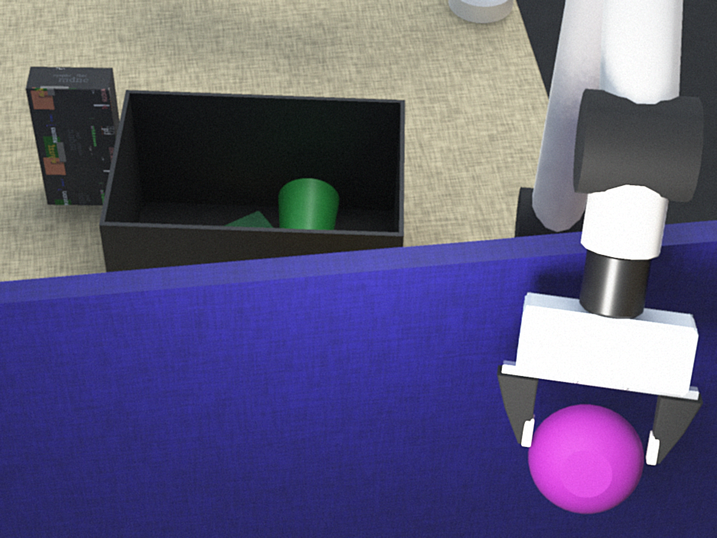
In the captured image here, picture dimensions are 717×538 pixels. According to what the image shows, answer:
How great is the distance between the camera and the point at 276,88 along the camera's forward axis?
1.855 metres

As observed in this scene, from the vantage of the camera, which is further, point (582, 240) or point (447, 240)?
point (447, 240)

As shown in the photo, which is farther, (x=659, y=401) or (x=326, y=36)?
(x=326, y=36)

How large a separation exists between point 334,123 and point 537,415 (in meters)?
0.532

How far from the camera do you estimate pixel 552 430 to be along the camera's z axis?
3.407 feet

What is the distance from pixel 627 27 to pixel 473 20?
993 millimetres

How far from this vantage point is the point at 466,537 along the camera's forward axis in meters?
1.321

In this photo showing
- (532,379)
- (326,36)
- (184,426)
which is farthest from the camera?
(326,36)

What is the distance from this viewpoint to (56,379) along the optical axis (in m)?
1.076

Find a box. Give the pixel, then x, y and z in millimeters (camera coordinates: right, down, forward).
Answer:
(74, 131), at (-311, -151, 1625)

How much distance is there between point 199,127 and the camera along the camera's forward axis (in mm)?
1625

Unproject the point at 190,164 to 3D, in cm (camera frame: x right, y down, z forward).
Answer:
(-18.8, -11.7, 166.8)

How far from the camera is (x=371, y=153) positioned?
5.405ft

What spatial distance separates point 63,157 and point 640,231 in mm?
863

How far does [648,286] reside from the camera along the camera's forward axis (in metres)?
1.090

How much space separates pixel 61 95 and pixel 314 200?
0.293 meters

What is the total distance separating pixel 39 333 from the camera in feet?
3.400

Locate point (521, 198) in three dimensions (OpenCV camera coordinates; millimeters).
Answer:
(161, -70, 1463)
